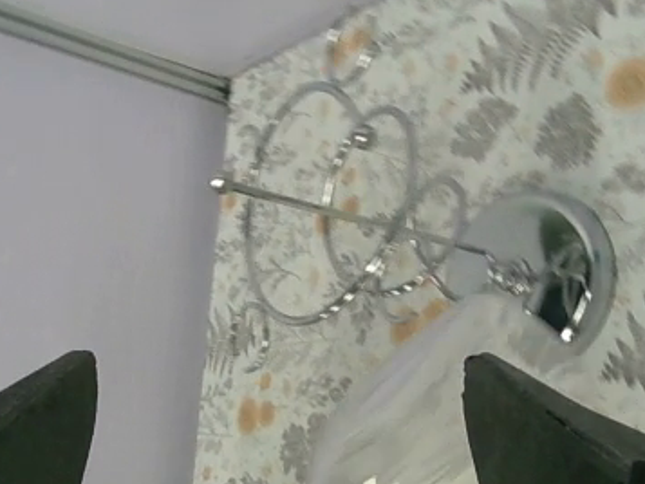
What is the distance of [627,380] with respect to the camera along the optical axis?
20.10 inches

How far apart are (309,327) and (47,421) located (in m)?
0.693

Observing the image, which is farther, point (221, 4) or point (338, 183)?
point (221, 4)

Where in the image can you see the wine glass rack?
(559, 255)

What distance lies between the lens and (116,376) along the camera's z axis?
957mm

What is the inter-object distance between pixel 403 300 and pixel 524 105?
0.692ft

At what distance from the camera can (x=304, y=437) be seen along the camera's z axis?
77.3 cm

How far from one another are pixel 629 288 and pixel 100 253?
2.251 ft

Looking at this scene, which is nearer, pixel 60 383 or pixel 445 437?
pixel 60 383

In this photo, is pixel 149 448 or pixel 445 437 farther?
pixel 149 448

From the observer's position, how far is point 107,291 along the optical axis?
0.962 meters

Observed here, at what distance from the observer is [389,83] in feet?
2.533

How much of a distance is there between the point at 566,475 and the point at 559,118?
54.5cm

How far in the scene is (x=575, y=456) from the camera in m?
0.092

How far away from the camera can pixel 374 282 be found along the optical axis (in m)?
0.733

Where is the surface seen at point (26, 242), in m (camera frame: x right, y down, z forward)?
(-0.386, 0.001, 0.899)

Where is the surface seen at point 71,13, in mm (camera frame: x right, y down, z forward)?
(-323, -293, 902)

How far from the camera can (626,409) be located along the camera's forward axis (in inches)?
20.00
